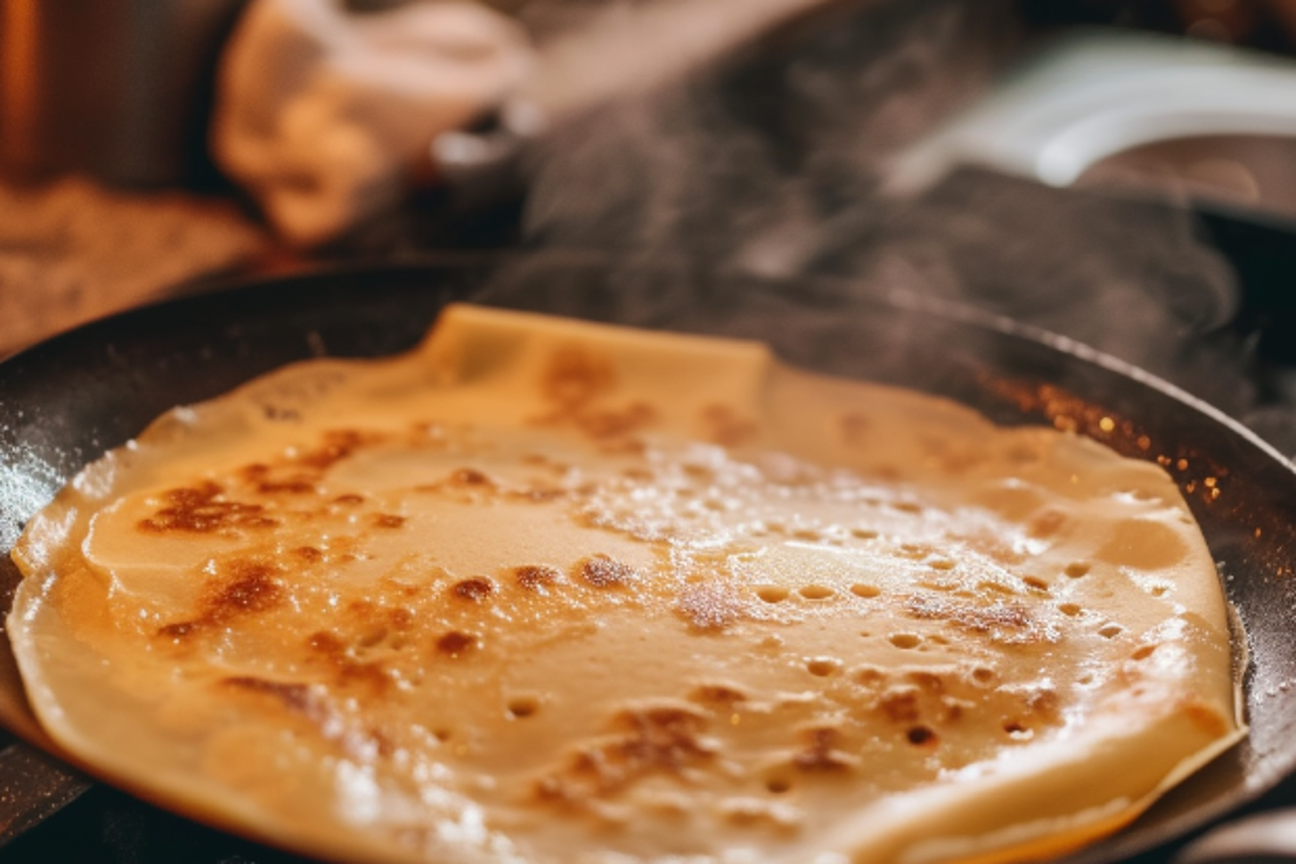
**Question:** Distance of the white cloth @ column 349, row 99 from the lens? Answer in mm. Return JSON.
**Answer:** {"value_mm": 724}

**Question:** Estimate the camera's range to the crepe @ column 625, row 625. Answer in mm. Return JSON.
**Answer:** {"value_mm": 528}

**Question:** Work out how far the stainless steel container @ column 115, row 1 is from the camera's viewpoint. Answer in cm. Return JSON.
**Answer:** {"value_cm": 72}

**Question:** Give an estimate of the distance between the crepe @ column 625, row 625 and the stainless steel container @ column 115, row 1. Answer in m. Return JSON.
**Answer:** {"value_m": 0.30}

